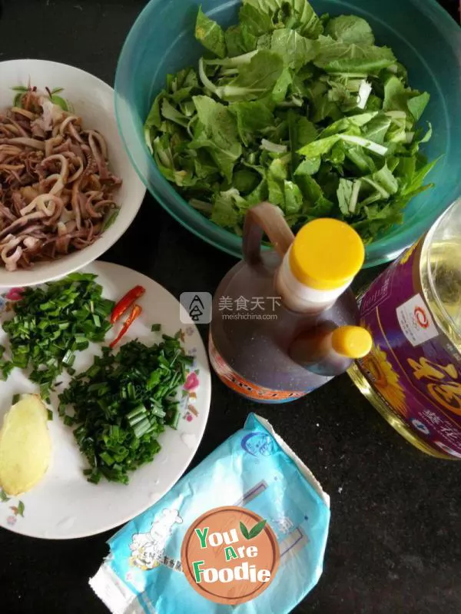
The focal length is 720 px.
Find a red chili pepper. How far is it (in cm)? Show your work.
Pixel: (127, 324)
Edge pixels: (111, 346), (140, 306)
Size in the image = √((140 − 111)² + (346 − 306)²) = 49 px
Actual size ≈ 4.5 cm
Depth = focal length × actual size / size in the image = 720 × 4.5 / 49 = 66.1 cm
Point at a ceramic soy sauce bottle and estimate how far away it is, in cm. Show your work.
Pixel: (287, 309)
Edge pixels: (260, 401), (316, 220)
Size in the image = √((316 − 260)² + (401 − 220)²) = 189 px
Actual size ≈ 13.4 cm
Depth = focal length × actual size / size in the image = 720 × 13.4 / 189 = 51.0 cm
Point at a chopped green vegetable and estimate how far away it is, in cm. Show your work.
Pixel: (124, 406)
Edge pixels: (84, 473), (166, 335)
Size in the image = √((166 − 84)² + (473 − 335)²) = 161 px
Actual size ≈ 13.8 cm
Depth = focal length × actual size / size in the image = 720 × 13.8 / 161 = 61.7 cm
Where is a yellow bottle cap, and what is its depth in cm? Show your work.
Pixel: (326, 254)
Edge pixels: (290, 267), (362, 241)
Size in the image = √((362 − 290)² + (267 − 241)²) = 77 px
Actual size ≈ 4.6 cm
Depth = focal length × actual size / size in the image = 720 × 4.6 / 77 = 43.0 cm
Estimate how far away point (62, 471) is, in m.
0.623
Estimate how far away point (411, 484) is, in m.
0.647
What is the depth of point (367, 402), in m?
0.667
